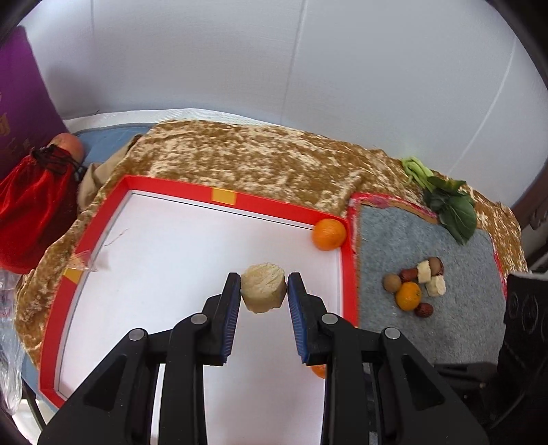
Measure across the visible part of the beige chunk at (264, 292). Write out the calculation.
True size ≈ 2.8 cm
Opposite edges: (259, 263), (267, 310)
Apparent size = √((267 - 259)² + (310 - 263)²) = 48 px
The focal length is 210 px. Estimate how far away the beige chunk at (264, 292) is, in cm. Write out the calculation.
Depth = focal length × true size / apparent size = 210 × 2.8 / 48 = 12.2 cm
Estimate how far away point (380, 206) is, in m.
0.248
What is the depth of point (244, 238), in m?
0.213
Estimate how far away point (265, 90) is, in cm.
29.5
